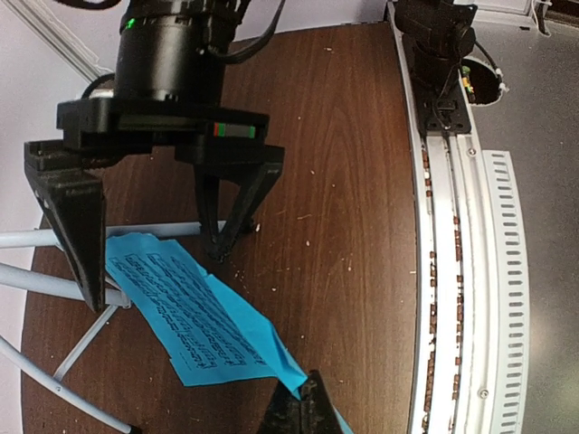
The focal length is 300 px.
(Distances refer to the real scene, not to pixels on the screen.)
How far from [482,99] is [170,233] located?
0.424 metres

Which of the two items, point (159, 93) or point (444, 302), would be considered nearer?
point (159, 93)

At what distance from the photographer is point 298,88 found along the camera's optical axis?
419mm

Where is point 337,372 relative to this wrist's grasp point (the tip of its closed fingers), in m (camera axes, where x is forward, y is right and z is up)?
(0.198, 0.041, -0.099)

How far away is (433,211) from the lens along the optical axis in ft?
1.050

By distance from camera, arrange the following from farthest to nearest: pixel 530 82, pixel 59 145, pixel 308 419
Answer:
pixel 530 82
pixel 59 145
pixel 308 419

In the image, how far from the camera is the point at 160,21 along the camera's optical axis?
10.0cm

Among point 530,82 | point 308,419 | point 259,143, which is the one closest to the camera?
point 308,419

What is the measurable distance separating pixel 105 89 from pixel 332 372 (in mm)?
312

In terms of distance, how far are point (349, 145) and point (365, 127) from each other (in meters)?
0.033

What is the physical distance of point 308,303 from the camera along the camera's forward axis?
12.66 inches

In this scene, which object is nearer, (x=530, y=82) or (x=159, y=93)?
(x=159, y=93)

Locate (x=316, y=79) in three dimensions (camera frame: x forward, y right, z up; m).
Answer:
(0.416, 0.028, 0.218)

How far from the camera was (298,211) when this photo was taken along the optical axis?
35.7 cm

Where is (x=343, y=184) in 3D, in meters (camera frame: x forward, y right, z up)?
(0.355, 0.054, 0.049)

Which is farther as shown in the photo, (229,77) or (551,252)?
(229,77)

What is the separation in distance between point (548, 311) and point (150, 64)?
1.313 ft

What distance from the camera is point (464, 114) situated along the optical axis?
332mm

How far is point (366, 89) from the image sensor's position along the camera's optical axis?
0.390 metres

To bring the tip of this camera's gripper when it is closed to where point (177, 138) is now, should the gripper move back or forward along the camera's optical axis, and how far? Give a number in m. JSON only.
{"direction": "forward", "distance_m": 0.037}

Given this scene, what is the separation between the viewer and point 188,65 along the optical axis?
4.43 inches

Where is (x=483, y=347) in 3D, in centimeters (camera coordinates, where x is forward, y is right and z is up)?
(25.9, 19.4, -12.6)

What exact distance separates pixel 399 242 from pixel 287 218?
132 millimetres

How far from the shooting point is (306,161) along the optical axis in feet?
1.232

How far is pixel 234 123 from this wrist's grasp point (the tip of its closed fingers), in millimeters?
116

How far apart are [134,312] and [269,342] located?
0.365m

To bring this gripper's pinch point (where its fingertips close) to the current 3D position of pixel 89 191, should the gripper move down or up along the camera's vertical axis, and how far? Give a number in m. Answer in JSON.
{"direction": "up", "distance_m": 0.065}
